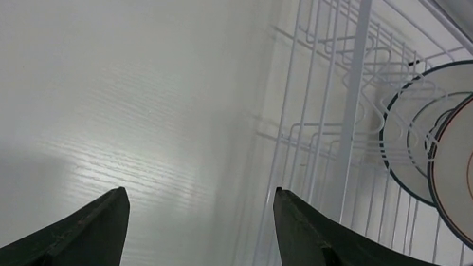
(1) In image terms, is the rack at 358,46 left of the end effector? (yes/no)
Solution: No
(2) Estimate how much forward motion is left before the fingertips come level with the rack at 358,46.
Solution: ~157 mm
